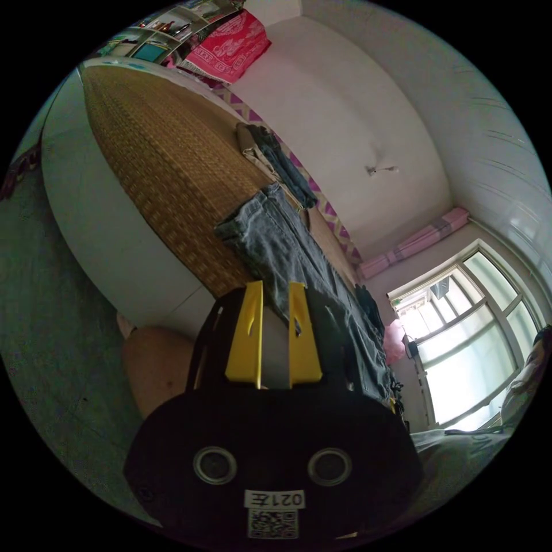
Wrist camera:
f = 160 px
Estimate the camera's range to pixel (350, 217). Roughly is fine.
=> About 2.01 m.
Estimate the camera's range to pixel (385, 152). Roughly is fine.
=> About 1.35 m.
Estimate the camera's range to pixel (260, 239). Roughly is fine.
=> About 0.20 m.
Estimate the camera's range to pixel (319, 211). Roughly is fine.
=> About 1.99 m.
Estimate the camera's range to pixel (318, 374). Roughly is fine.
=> About 0.06 m.
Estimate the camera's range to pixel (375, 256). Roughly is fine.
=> About 2.27 m.
